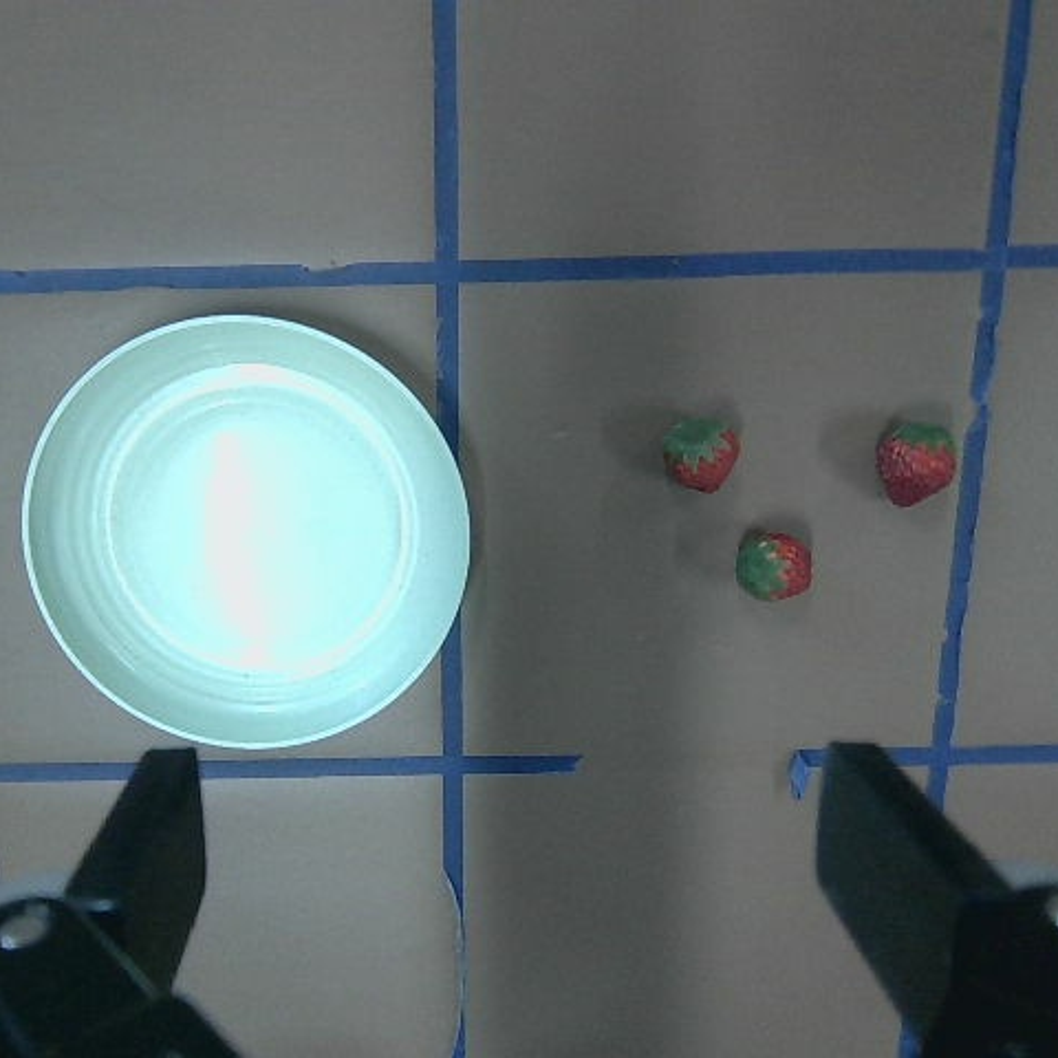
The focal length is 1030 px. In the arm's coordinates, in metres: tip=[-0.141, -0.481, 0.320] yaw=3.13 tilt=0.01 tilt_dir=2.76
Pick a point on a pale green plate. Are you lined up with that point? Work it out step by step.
Pale green plate: pixel (247, 519)
Spot straight below the gripper: (470, 465)
Error right in the image ~ -0.101 m
Error up in the image ~ -0.022 m
Image right, in the arm's axes = (cos(yaw), sin(yaw)) = (cos(3.13), sin(3.13)) = (-1.000, 0.012)
Image up, in the arm's axes = (-sin(yaw), cos(yaw)) = (-0.012, -1.000)
Move = error right * image right + error up * image up = -0.101 * (-1.000, 0.012) + (-0.022) * (-0.012, -1.000) = (0.101, 0.021) m
New position = tip + move = (-0.141, -0.481) + (0.101, 0.021) = (-0.040, -0.460) m
Distance to move = sqrt(0.101**2 + 0.021**2) = 0.103 m
Lined up (within 0.02 m)? 0.103 >= 0.02, so no
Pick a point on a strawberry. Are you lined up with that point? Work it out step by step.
Strawberry: pixel (913, 452)
Spot straight below the gripper: (470, 465)
Error right in the image ~ 0.188 m
Error up in the image ~ 0.007 m
Image right, in the arm's axes = (cos(yaw), sin(yaw)) = (cos(3.13), sin(3.13)) = (-1.000, 0.012)
Image up, in the arm's axes = (-sin(yaw), cos(yaw)) = (-0.012, -1.000)
Move = error right * image right + error up * image up = 0.188 * (-1.000, 0.012) + 0.007 * (-0.012, -1.000) = (-0.188, -0.005) m
New position = tip + move = (-0.141, -0.481) + (-0.188, -0.005) = (-0.329, -0.486) m
Distance to move = sqrt((-0.188)**2 + (-0.005)**2) = 0.188 m
Lined up (within 0.02 m)? 0.188 >= 0.02, so no
